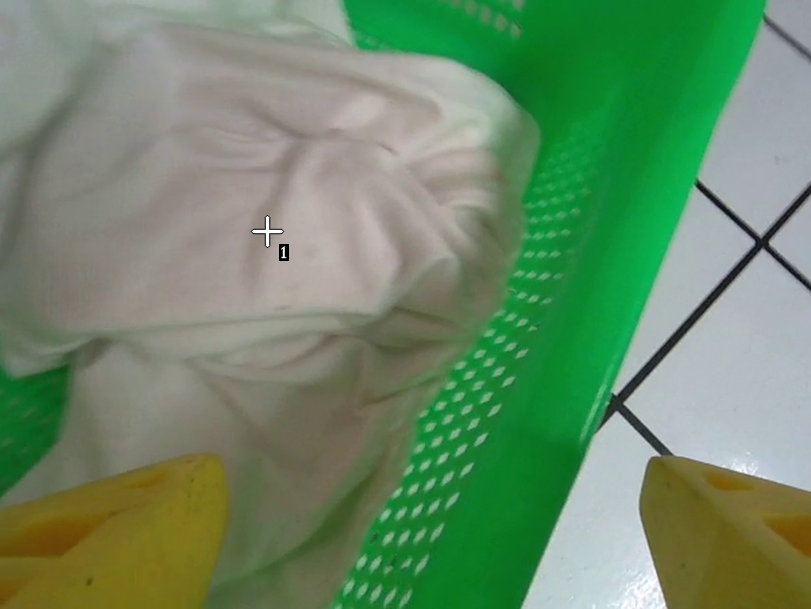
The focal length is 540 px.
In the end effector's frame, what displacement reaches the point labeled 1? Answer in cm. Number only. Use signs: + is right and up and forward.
-4.8, 1.8, 7.8

